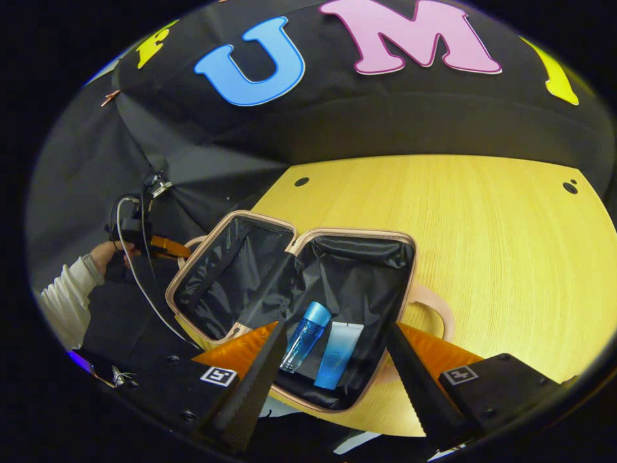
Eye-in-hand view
closer to camera: the spot at (178, 165) or the spot at (358, 82)? Answer in a sentence.
The nearer one is the spot at (358, 82).
In this photo, does the spot at (350, 91) lie less than 800 mm from the point the shot was taken from? Reply YES or NO.
YES.
Could you estimate how far the spot at (263, 133) is from the camera? Tell me briefly.
Approximately 650 mm.
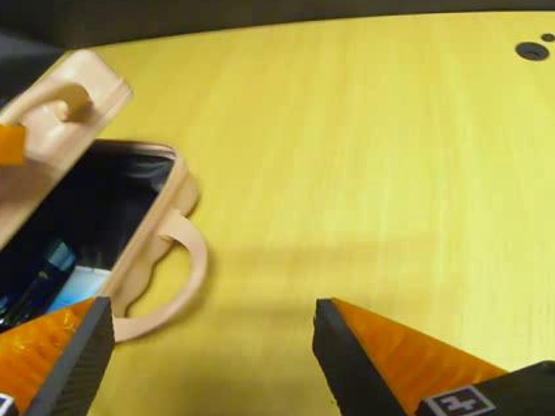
closer to camera: the yellow table near (409, 168) or the spot at (33, 55)? Answer in a sentence.
The nearer one is the yellow table near (409, 168).
In this photo, does the spot at (210, 112) lie less than 350 mm from the point the shot was taken from? Reply YES or NO.
NO.
Could you estimate how far the spot at (221, 161) is from the camera? Tell me briefly.
Approximately 537 mm.
